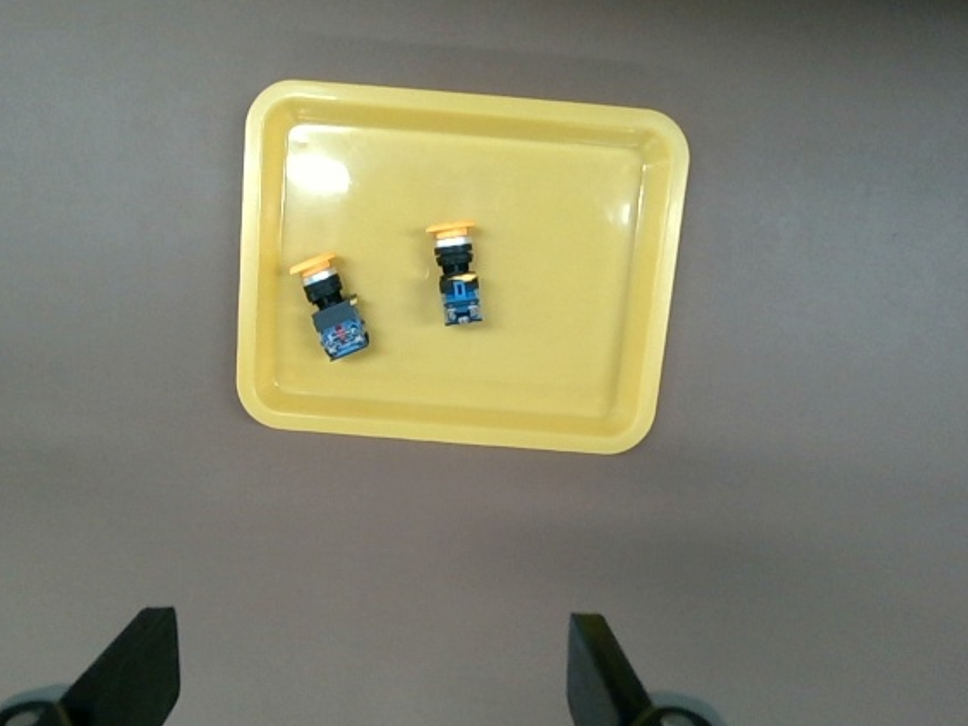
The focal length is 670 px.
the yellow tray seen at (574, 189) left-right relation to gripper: right
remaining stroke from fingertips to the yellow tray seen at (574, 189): 38.2 cm
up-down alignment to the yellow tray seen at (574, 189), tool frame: up 17.2 cm
